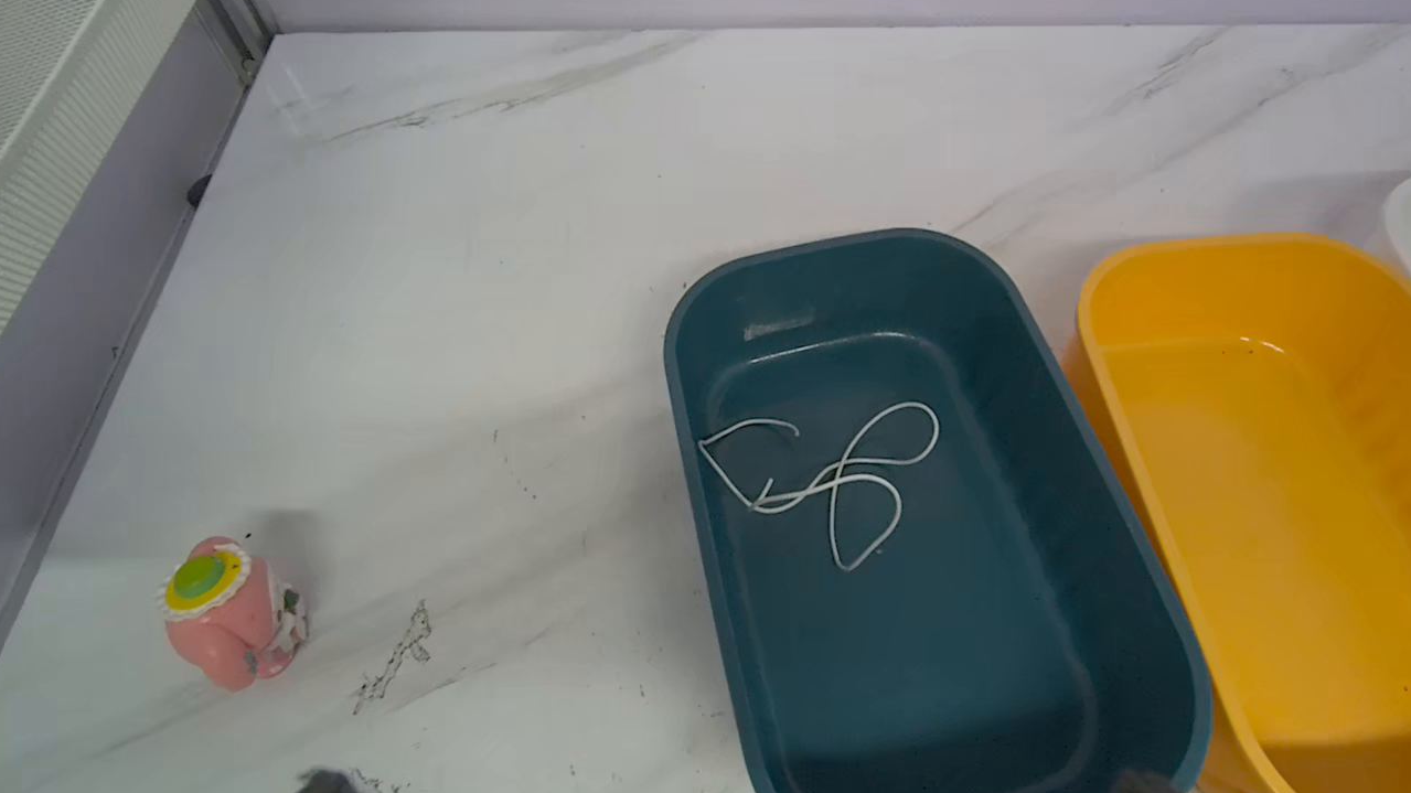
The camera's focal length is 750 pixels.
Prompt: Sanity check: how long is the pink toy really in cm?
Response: 5.9

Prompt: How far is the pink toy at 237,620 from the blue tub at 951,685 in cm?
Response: 28.4

